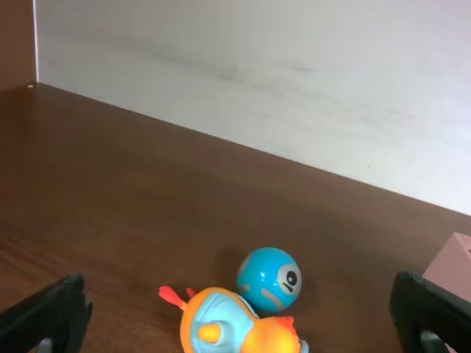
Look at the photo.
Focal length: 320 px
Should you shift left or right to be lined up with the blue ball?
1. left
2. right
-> 2
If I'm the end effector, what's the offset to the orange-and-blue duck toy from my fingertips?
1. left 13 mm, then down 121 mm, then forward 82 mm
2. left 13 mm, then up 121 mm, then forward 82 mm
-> 1
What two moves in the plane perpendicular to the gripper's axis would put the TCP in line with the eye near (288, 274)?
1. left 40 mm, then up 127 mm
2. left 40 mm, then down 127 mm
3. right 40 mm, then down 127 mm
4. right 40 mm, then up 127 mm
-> 3
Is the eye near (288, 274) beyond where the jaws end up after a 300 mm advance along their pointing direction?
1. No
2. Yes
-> 1
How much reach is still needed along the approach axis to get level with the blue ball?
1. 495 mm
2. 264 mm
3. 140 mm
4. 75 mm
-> 3
